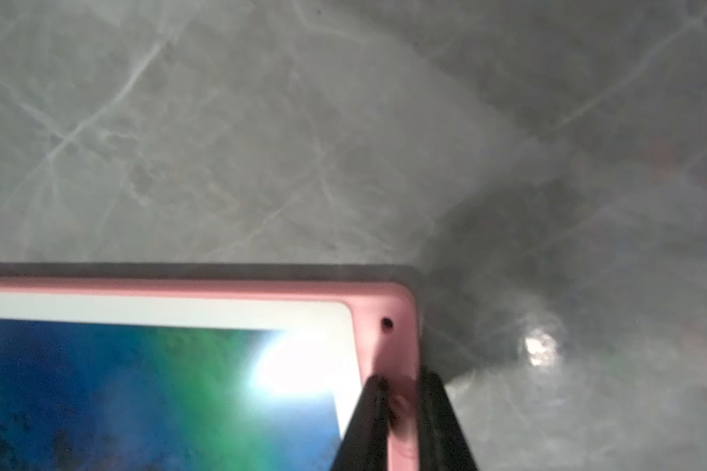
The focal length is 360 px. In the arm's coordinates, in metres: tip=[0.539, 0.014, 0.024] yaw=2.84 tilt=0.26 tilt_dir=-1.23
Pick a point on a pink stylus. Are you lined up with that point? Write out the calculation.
Pink stylus: at (404, 439)
Where the gripper would land: (383, 400)
Gap right in the image ~ 0.006 m
Gap up in the image ~ -0.013 m
Image right, in the arm's axes = (cos(yaw), sin(yaw)) = (cos(2.84), sin(2.84)) = (-0.955, 0.297)
Image up, in the arm's axes = (-sin(yaw), cos(yaw)) = (-0.297, -0.955)
Move = gap right * image right + gap up * image up = 0.006 * (-0.955, 0.297) + (-0.013) * (-0.297, -0.955) = (-0.002, 0.014) m
New position = tip + move = (0.539, 0.014) + (-0.002, 0.014) = (0.537, 0.028) m
Distance to move = sqrt((-0.002)**2 + 0.014**2) = 0.014 m
Lined up (within 0.02 m)? 0.014 < 0.02, so yes
